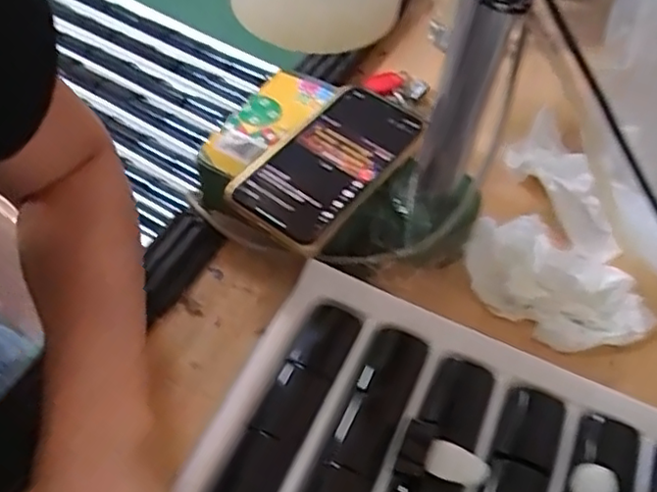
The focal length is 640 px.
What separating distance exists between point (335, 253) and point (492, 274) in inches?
4.32

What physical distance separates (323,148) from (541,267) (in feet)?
0.56

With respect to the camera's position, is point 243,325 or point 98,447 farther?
point 243,325

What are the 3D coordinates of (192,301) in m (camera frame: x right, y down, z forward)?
(-0.093, 0.038, 0.443)

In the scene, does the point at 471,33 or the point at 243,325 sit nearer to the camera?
the point at 471,33

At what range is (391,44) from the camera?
61.9cm

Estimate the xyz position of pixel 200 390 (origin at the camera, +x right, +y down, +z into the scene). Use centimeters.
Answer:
(-8.1, 9.1, 40.7)

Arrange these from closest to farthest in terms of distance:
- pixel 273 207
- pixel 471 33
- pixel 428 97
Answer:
pixel 471 33 → pixel 273 207 → pixel 428 97

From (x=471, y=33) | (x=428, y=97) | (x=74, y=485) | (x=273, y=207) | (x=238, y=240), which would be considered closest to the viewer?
(x=74, y=485)

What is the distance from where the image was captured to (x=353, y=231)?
45.0cm

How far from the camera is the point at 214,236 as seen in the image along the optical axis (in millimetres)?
466

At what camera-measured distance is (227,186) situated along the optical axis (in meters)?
0.44

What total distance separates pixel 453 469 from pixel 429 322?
9.5 cm

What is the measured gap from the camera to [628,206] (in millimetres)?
457

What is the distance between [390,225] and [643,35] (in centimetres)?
22.2

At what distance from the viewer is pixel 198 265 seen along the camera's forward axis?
460 millimetres

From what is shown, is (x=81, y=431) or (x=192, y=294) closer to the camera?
(x=81, y=431)

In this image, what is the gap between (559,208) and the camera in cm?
49.7

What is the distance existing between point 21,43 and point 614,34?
0.40 meters

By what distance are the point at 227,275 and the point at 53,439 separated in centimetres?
19.2

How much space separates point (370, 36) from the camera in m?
0.36

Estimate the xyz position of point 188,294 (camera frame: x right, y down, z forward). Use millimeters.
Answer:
(-97, 34, 446)

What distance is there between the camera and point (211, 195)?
472 millimetres
